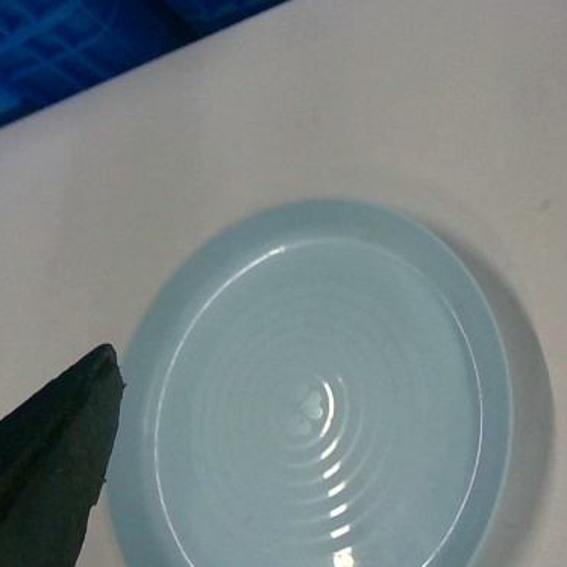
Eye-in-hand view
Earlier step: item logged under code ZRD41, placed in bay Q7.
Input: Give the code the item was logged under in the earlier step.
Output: ZRD41
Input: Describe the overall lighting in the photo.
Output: Rather dim, with bright glossy reflections
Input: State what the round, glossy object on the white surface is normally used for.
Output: It is normally used for holding or serving food.
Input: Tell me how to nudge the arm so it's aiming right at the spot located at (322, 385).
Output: Shift 0.008m left and 0.114m down.
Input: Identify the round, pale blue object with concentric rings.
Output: It is a plate.
